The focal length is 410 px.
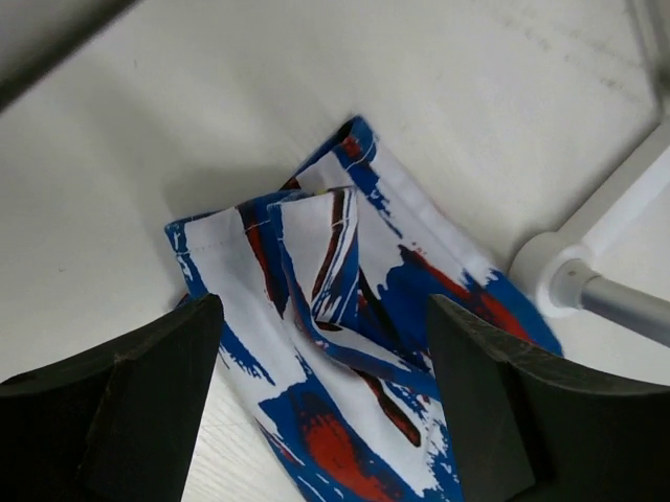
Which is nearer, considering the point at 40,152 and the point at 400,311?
the point at 40,152

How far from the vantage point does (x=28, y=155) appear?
0.180 metres

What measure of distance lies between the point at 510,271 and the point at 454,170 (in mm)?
87

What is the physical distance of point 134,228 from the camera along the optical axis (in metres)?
0.203

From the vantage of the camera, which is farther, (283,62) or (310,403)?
(310,403)

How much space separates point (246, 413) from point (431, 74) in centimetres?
23.1

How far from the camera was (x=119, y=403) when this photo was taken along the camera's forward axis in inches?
3.12

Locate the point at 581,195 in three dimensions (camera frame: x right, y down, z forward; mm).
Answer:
(179, -46, 299)

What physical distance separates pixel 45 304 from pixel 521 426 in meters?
0.217

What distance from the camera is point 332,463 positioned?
26.0cm

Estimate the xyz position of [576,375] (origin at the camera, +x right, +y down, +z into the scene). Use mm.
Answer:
(43, 21, 73)

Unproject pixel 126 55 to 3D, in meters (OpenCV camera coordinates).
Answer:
(-0.096, -0.091, 0.183)

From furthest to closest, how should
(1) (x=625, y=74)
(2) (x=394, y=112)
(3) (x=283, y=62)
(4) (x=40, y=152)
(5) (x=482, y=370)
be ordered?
(1) (x=625, y=74)
(2) (x=394, y=112)
(3) (x=283, y=62)
(4) (x=40, y=152)
(5) (x=482, y=370)

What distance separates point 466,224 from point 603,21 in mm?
160

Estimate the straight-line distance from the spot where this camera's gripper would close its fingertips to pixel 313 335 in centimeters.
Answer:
8.2

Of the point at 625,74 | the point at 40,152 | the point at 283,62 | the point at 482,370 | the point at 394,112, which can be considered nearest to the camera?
the point at 482,370

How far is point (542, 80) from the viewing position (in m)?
0.262

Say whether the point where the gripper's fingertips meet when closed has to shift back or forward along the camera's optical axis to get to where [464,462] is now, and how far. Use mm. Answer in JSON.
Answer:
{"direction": "back", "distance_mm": 45}

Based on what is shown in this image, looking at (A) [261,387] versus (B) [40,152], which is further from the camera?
(A) [261,387]

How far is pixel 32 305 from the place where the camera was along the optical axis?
0.646ft

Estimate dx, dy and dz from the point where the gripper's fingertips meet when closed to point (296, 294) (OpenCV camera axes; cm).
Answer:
(-1.6, 0.4, 6.8)

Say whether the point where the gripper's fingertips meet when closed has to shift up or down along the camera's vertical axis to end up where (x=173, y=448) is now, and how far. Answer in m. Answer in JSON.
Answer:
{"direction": "down", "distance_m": 0.033}

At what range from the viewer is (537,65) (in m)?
0.258

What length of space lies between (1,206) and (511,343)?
0.215 m

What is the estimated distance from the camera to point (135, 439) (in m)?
0.085

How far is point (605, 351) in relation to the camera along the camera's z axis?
0.358 metres

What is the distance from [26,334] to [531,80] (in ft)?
1.053
